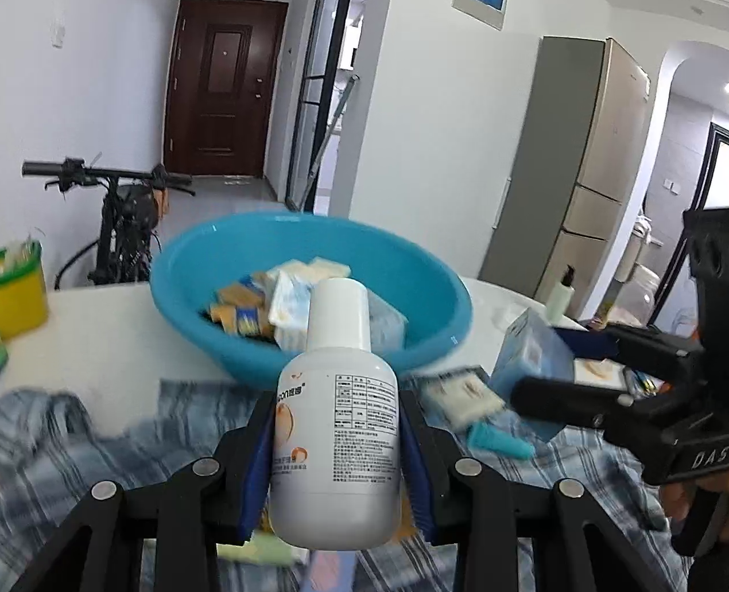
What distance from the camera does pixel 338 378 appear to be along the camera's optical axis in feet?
0.319

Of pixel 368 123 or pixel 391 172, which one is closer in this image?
pixel 368 123

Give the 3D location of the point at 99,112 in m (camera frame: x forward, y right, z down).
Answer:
(1.190, -1.283, -0.939)

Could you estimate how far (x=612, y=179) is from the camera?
1493 mm

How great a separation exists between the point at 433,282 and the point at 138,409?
36.6 cm

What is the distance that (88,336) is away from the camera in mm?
324

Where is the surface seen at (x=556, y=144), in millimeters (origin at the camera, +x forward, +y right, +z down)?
(1514, 1012, -790)

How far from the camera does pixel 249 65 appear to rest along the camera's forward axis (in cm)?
317.5

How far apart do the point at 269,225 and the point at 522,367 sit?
1.421 ft

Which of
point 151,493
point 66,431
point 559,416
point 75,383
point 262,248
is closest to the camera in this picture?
point 151,493

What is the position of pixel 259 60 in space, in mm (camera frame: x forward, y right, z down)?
(3181, -1117, -2670)

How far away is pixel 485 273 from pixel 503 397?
2124 mm

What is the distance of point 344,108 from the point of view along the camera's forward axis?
1.629 metres

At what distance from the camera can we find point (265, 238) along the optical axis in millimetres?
490

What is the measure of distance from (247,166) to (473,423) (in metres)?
4.166

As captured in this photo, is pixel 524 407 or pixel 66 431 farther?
pixel 66 431

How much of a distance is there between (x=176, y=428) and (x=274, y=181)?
11.930ft

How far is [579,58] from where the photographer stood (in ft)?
4.029

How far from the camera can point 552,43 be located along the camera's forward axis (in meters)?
1.349

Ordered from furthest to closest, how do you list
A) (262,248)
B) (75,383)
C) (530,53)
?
1. (530,53)
2. (262,248)
3. (75,383)

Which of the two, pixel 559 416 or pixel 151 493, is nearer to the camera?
pixel 151 493

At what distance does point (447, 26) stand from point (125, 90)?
1900 mm

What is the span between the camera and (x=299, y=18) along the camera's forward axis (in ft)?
8.526
